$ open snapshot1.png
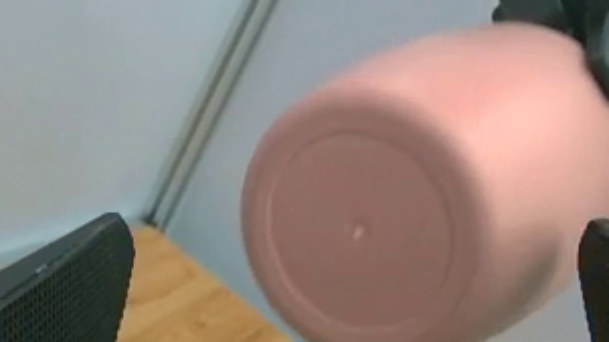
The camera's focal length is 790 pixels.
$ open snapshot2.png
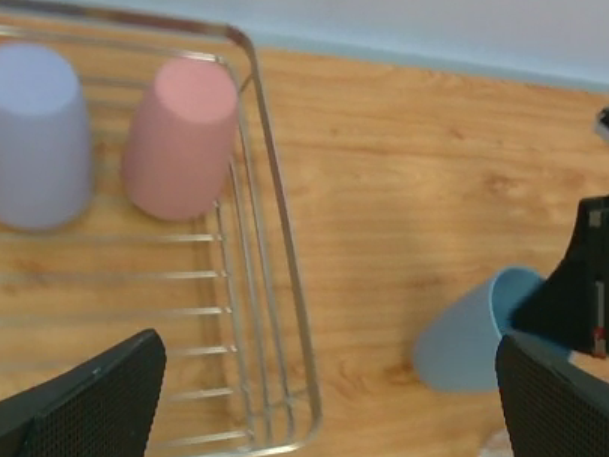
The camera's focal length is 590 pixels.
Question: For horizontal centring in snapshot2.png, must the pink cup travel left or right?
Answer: Right

